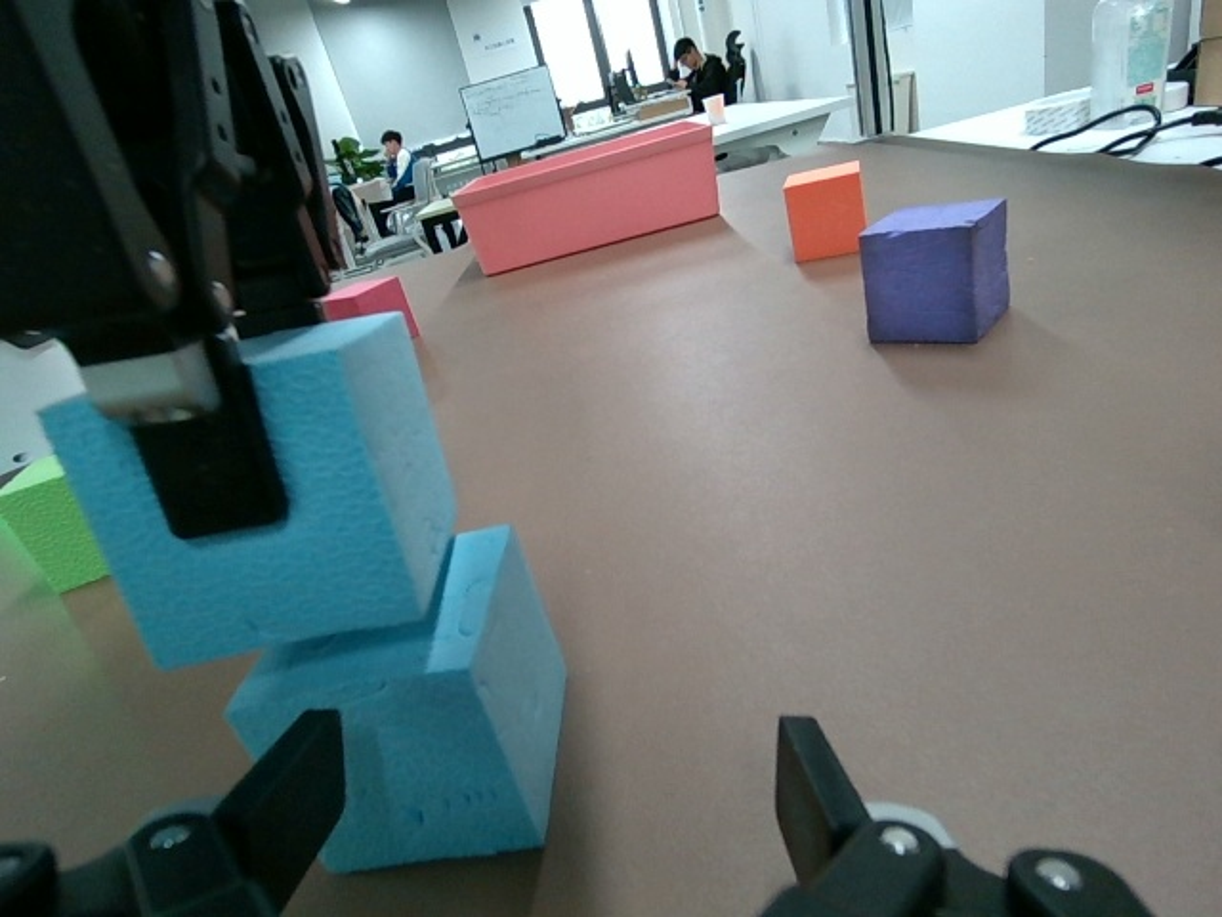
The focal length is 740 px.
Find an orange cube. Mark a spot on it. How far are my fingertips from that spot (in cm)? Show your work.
Where the fingertips would meet: pixel (567, 730), depth ≈ 16.4 cm
Orange cube: pixel (825, 201), depth ≈ 59.9 cm
Ahead = object depth - fingertip depth = 59.9 - 16.4 = 43.5 cm
Right of the fingertips ≈ 18.2 cm
Down from the fingertips ≈ -27.1 cm
Total distance = sqrt(ahead^2 + right^2 + down^2) = sqrt(43.5^2 + 18.2^2 + (-27.1)^2) = 54.4 cm
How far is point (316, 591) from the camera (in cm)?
15.3
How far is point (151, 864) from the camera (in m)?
0.098
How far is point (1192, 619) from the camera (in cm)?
19.7
